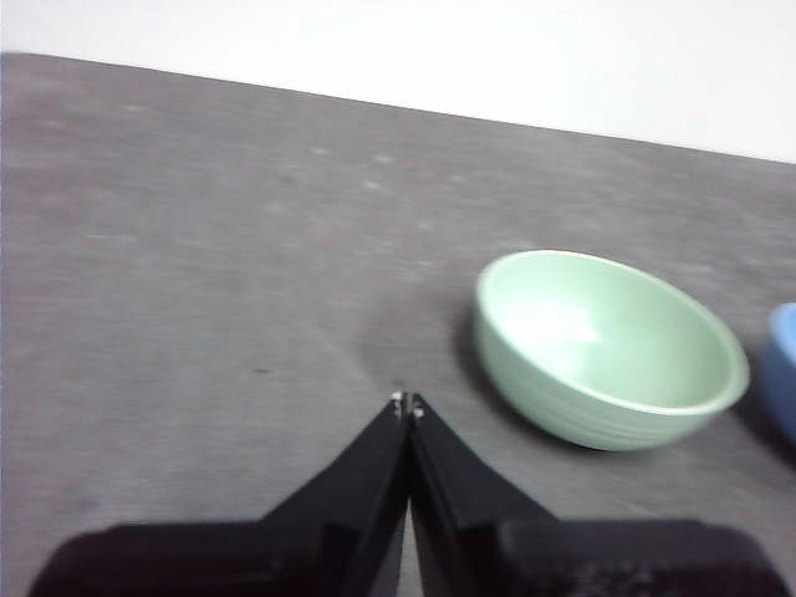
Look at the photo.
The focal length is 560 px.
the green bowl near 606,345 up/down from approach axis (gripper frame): Down: 8.0 cm.
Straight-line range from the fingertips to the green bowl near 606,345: 25.6 cm.
